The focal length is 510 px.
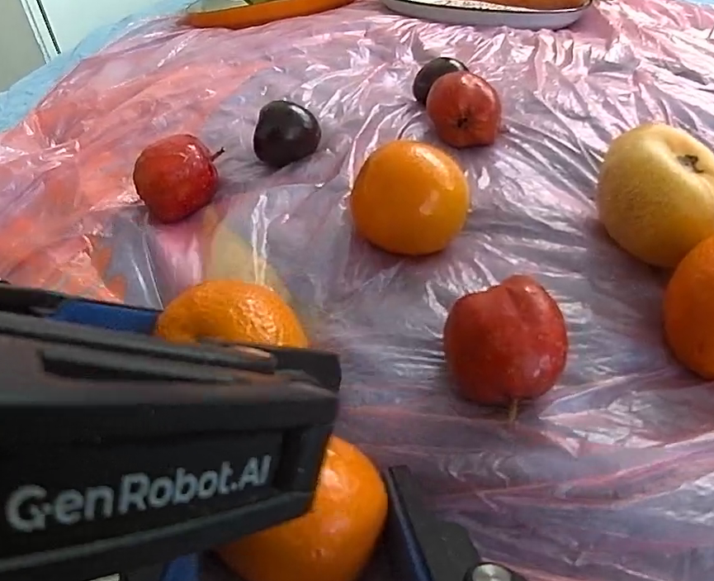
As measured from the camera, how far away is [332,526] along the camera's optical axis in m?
0.089

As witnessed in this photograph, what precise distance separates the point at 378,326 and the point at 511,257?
1.98 inches

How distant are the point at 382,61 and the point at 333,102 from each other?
63 mm

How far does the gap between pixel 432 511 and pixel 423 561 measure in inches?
0.61

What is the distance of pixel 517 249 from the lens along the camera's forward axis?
159 millimetres

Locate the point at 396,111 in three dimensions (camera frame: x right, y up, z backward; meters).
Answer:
(0.020, 0.082, -0.224)

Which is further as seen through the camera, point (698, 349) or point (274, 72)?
point (274, 72)

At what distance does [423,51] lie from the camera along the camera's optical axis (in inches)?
11.00

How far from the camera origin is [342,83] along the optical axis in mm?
250

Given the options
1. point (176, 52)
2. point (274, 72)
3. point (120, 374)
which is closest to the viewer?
point (120, 374)

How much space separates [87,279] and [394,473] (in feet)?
0.433

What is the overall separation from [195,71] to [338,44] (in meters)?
0.092

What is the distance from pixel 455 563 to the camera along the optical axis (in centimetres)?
7.9

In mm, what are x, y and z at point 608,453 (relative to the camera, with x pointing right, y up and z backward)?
(59, -35, -103)

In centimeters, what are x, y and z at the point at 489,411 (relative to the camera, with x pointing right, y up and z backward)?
(3.3, -2.8, -11.9)

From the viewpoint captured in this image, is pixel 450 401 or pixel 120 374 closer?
pixel 120 374

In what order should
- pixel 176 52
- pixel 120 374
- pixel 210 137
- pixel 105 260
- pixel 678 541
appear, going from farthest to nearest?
pixel 176 52 → pixel 210 137 → pixel 105 260 → pixel 678 541 → pixel 120 374

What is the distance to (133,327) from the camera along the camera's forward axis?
0.438 feet

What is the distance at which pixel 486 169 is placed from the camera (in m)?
0.190

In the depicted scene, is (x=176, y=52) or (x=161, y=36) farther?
(x=161, y=36)

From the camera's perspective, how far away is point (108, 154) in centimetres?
22.5

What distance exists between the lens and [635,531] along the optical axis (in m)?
0.089

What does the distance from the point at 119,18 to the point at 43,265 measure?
101.5 centimetres
